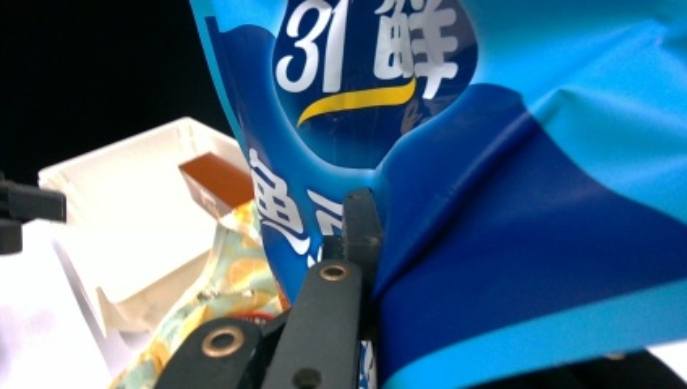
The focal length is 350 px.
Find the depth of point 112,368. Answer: 28.3 cm
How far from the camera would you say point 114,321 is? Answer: 26.0 cm
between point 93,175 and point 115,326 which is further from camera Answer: point 93,175
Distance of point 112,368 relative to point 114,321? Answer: 5.4 cm
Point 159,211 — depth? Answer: 46.0 cm
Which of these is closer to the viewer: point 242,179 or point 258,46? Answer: point 258,46
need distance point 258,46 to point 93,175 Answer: 44.0 cm
